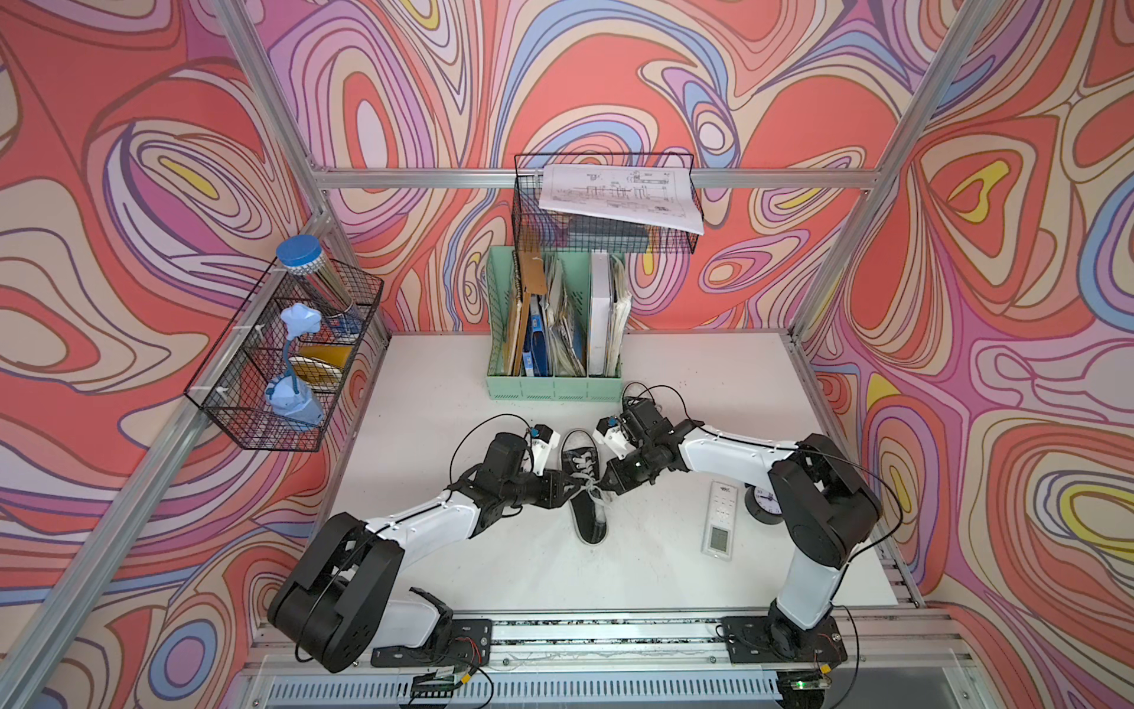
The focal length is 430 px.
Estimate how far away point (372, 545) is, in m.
0.47
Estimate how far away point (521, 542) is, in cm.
87.5
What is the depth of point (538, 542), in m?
0.87
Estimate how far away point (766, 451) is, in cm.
55.5
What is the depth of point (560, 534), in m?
0.88
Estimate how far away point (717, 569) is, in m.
0.83
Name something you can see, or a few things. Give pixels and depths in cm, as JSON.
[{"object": "white remote control", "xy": [718, 529], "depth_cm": 85.9}, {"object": "green perforated file organizer", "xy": [499, 386], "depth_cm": 104.0}, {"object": "white book in organizer", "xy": [596, 366], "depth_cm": 109.8}]
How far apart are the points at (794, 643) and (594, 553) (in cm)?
35.4
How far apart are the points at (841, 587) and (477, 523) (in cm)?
50.4
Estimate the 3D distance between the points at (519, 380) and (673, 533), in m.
0.47
